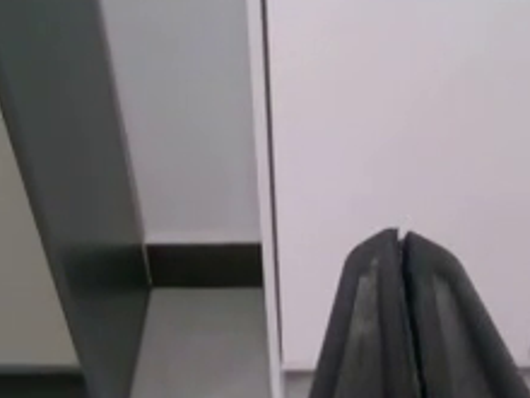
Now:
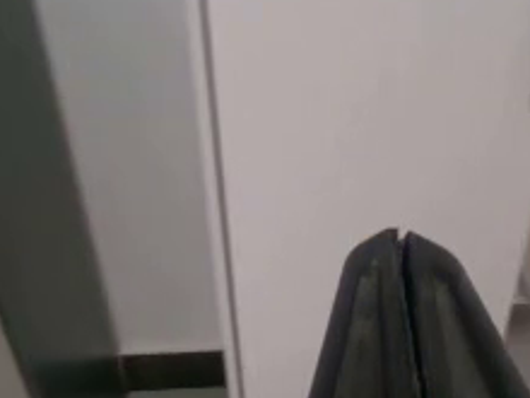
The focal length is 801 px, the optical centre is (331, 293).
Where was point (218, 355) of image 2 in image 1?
[254, 247]
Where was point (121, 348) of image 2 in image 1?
[149, 236]
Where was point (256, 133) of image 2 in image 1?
out of view
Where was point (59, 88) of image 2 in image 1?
out of view
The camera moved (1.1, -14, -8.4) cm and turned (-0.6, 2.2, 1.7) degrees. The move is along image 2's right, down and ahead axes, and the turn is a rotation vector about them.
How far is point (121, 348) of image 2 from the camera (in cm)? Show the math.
In image 1: (149, 236)
Lens distortion: small
Without the rotation = (149, 236) rotated by (0.6, -2.2, -1.7) degrees = (114, 233)
Shift in y = 233 - 348 = -115 px
Pixels from centre = 233 - 293 = -60 px
Depth = (focal length * move down - pixels from centre * move ahead) / shift = (801 * (-14) - (-60) * (-8.4)) / (-115) = (-11214 - 504) / (-115) = -11718 / (-115) = 101.9 cm
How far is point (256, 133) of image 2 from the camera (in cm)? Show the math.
In image 1: out of view, so can't triangulate
Depth ≈ 51.1 cm
